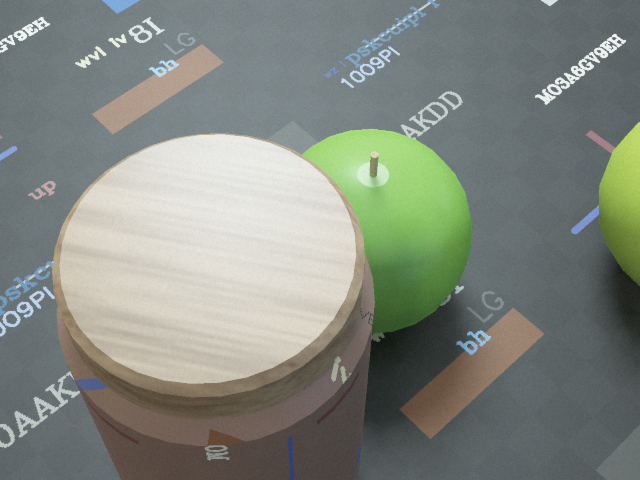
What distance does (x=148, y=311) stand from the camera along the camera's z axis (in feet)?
0.67

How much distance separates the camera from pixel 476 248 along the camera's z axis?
38.1 centimetres

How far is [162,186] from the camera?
0.22m

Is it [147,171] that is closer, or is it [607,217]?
[147,171]

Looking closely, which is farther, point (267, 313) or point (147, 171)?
point (147, 171)

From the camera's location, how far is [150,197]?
22.1cm

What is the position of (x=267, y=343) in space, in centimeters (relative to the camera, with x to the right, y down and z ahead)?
(-1.1, 2.1, 20.1)

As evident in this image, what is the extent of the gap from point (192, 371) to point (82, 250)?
3.8 cm

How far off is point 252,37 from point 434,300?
0.17m

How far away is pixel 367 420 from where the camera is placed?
0.34 metres

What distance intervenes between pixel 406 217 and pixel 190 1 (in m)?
0.19

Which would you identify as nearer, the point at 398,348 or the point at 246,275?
the point at 246,275

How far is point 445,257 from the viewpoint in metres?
0.32

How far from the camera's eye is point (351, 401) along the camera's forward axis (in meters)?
0.23

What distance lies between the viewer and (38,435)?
0.34 meters

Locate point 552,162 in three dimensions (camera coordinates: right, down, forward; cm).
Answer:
(9.4, -3.1, 40.4)

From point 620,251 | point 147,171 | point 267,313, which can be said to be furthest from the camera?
point 620,251

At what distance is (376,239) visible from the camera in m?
0.31

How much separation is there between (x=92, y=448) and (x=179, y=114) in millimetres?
148

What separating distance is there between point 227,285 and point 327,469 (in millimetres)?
68

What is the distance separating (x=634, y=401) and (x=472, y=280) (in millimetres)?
71

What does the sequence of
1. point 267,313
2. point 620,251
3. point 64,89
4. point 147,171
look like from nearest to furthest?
point 267,313
point 147,171
point 620,251
point 64,89

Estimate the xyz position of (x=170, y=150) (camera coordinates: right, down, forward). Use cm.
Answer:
(-3.4, -2.0, 22.8)
